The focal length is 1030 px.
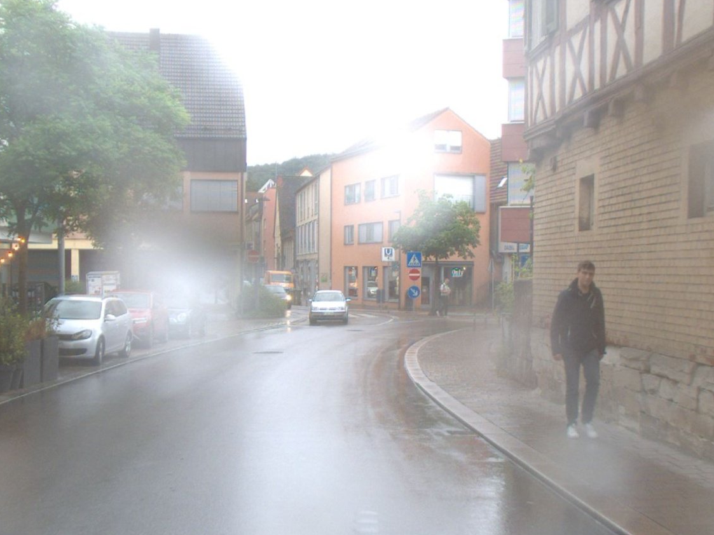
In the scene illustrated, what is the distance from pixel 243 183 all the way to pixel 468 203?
20751mm

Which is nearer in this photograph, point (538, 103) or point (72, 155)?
point (538, 103)

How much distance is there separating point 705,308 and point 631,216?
219cm

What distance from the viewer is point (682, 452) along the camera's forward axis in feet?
31.6

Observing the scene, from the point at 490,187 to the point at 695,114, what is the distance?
62.2 m

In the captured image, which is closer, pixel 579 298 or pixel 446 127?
pixel 579 298

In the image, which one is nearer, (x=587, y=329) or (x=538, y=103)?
(x=587, y=329)

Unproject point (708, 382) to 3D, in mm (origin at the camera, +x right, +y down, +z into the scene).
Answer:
(3170, 991, 9390)

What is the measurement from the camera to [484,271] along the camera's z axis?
2677 inches

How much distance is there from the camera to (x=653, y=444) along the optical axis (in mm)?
10209

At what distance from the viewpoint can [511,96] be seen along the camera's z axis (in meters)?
38.9

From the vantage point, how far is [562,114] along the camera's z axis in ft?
45.2

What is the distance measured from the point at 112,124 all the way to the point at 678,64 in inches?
403

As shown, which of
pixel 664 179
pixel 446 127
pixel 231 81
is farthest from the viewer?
pixel 446 127

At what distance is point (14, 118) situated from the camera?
21029mm

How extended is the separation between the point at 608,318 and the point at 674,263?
1.05 meters

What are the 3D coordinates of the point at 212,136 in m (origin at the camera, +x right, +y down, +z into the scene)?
(-7.27, -6.28, 51.48)

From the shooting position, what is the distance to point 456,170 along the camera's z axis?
221ft

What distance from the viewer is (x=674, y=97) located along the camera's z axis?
1047 centimetres

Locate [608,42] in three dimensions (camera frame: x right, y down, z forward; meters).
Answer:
(2.92, -2.49, 12.14)

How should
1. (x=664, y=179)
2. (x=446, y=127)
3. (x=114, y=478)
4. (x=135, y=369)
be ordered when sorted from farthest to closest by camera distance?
(x=446, y=127), (x=135, y=369), (x=664, y=179), (x=114, y=478)

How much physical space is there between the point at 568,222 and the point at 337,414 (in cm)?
403

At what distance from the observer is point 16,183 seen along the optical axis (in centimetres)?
1700
